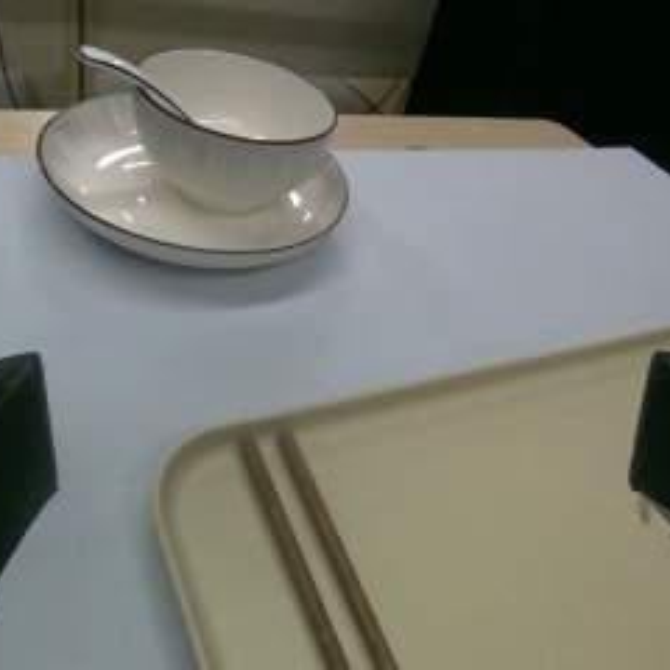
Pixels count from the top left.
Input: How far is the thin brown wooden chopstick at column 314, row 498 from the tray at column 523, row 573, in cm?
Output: About 8.9 centimetres.
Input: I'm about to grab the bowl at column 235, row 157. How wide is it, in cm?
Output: About 10.2 centimetres.
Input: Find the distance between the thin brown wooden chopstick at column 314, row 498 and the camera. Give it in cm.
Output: About 24.1 centimetres.
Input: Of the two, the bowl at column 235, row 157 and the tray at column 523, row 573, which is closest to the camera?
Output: The tray.
